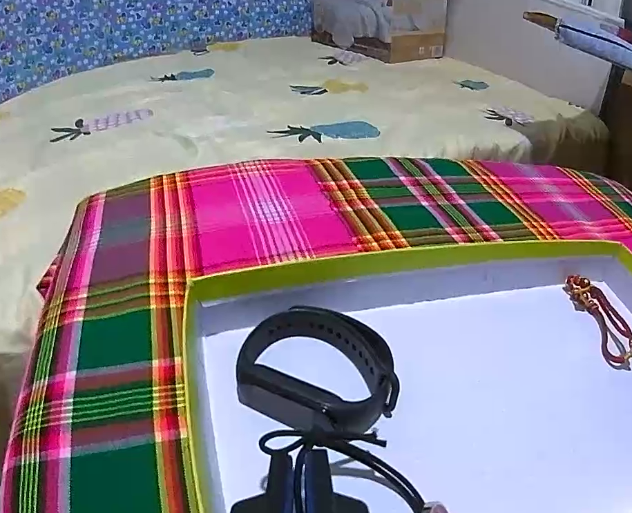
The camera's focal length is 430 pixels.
Q1. The spot at (x=266, y=430) is it farther from camera than the spot at (x=520, y=235)?
A. Yes B. No
A1. B.

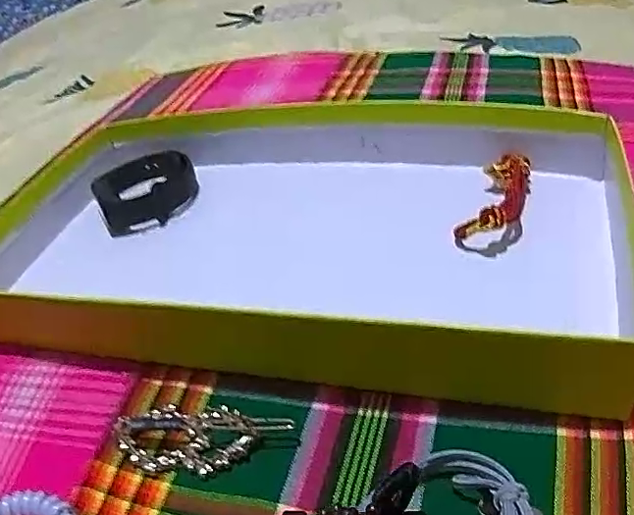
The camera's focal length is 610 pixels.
Q2. The spot at (x=378, y=41) is it farther from camera than the gold hair clip near (x=194, y=442)?
A. No B. Yes
A2. B.

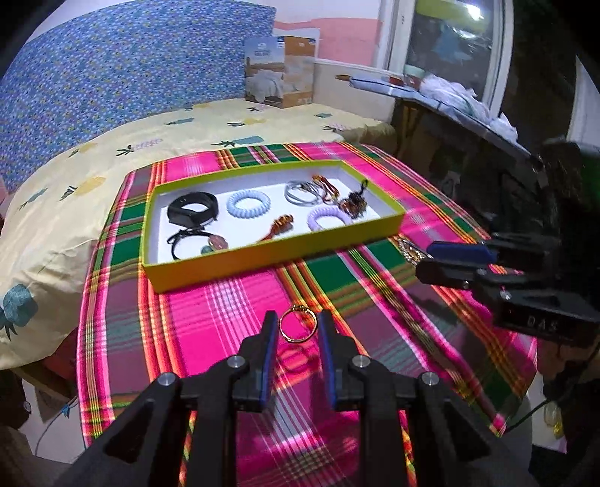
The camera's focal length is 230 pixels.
Q3. The yellow-green tray near (x=262, y=258) is it farther from camera than the pink plaid cloth near (x=233, y=321)?
A. No B. Yes
A3. B.

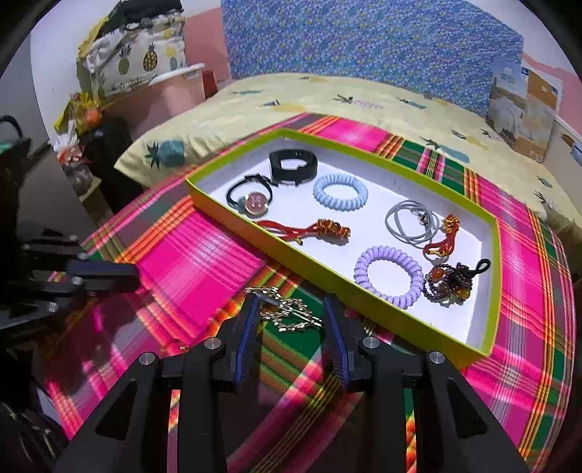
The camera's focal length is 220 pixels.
Q4. The spot at (x=468, y=321) is it farther from camera than the spot at (x=451, y=208)?
A. Yes B. No
A4. B.

